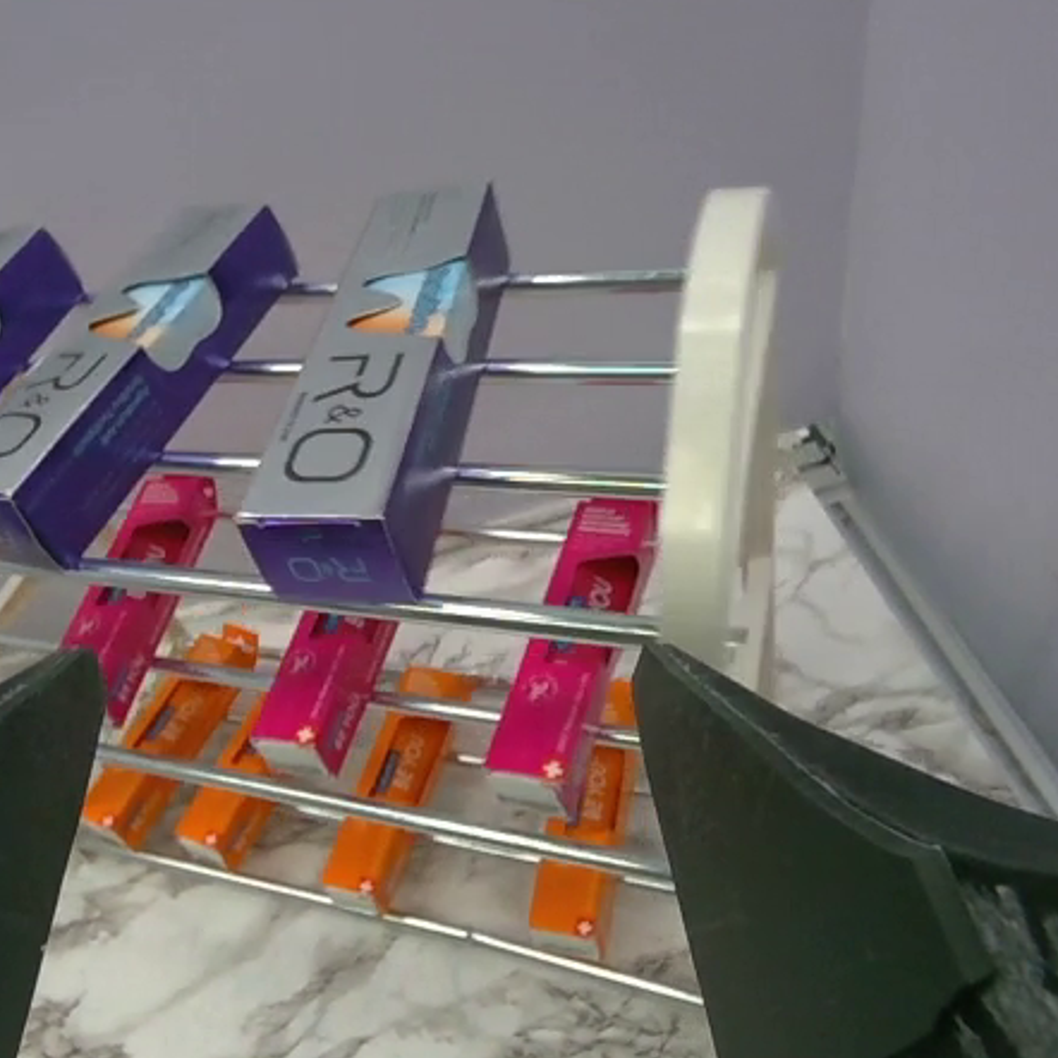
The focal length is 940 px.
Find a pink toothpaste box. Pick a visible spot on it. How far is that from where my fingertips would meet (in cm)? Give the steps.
Where the fingertips would meet: at (363, 668), depth ≈ 14.9 cm
Pink toothpaste box: at (317, 700), depth ≈ 43.3 cm
Ahead = object depth - fingertip depth = 43.3 - 14.9 = 28.4 cm
Right of the fingertips ≈ -3.3 cm
Down from the fingertips ≈ 5.2 cm
Distance = sqrt(ahead^2 + right^2 + down^2) = sqrt(28.4^2 + (-3.3)^2 + 5.2^2) = 29.1 cm
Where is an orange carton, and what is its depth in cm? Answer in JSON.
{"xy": [372, 850], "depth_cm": 55.5}
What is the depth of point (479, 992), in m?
0.548
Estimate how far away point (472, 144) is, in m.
0.587
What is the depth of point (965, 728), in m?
0.576
